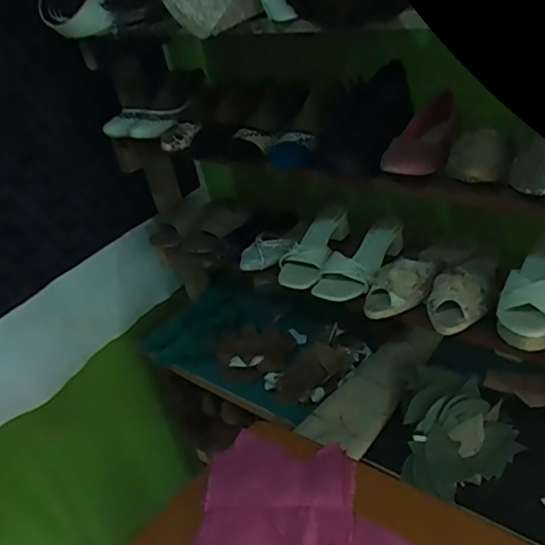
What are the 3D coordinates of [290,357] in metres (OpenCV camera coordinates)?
(0.038, 0.187, 1.172)

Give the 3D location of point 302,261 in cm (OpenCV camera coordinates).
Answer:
(5.5, -1.9, 98.2)

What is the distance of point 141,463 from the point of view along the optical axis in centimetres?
141.6

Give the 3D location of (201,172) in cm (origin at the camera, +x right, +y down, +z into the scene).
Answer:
(-16.0, -22.4, 119.6)

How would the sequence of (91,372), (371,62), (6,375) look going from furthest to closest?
(91,372)
(6,375)
(371,62)

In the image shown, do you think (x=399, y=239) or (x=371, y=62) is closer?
(x=371, y=62)

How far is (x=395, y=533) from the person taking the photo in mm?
713

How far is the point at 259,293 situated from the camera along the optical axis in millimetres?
1314

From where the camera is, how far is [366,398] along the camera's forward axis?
97.7 centimetres

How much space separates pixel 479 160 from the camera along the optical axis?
2.213 feet

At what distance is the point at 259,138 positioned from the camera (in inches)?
33.87

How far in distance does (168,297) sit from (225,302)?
5.80 inches

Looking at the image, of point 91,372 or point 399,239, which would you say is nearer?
point 399,239

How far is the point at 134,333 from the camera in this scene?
1315 mm

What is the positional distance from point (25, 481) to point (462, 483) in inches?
37.15

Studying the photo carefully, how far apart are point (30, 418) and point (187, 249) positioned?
1.641 feet

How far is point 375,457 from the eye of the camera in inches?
36.35

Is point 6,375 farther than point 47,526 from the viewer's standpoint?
No

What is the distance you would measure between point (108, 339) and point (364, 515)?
0.742 m

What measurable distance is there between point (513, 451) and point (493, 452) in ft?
0.117

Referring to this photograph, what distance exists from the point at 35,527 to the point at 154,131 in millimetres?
967

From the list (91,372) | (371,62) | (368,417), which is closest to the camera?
(371,62)

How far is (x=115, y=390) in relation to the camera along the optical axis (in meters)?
1.303
